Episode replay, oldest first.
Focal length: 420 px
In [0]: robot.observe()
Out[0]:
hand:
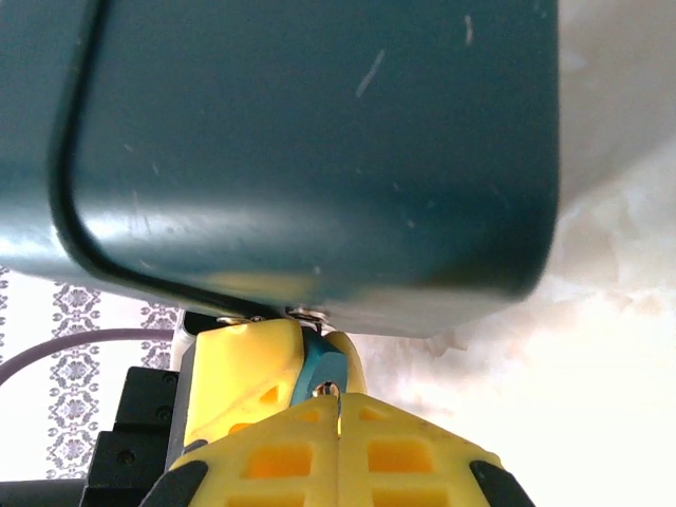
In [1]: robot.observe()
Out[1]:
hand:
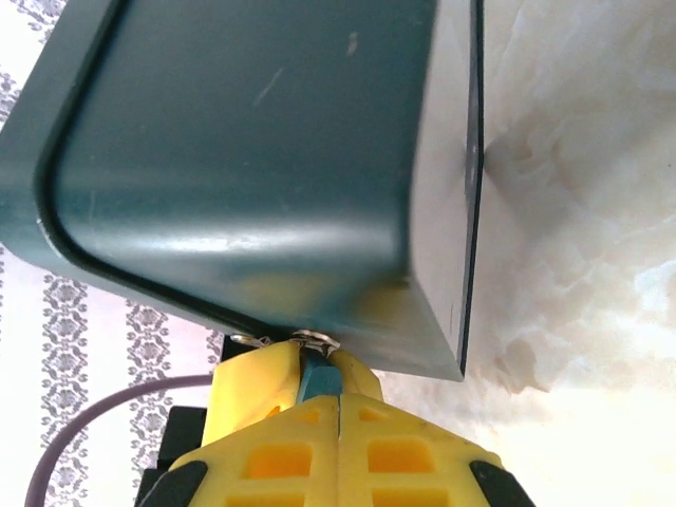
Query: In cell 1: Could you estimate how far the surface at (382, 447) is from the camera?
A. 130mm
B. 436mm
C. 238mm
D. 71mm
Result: D
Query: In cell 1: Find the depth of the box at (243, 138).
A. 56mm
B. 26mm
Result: A
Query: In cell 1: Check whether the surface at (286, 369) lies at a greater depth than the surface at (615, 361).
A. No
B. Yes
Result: A
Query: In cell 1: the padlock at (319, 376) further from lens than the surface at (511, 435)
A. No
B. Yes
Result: A
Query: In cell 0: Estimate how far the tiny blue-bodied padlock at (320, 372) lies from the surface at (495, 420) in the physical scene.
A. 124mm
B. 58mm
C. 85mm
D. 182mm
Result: A
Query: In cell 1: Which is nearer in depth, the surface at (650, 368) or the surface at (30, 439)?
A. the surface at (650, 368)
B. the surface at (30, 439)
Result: A
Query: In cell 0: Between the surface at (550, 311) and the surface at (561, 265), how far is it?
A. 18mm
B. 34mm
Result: A
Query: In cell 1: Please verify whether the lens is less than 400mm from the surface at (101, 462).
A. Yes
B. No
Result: B
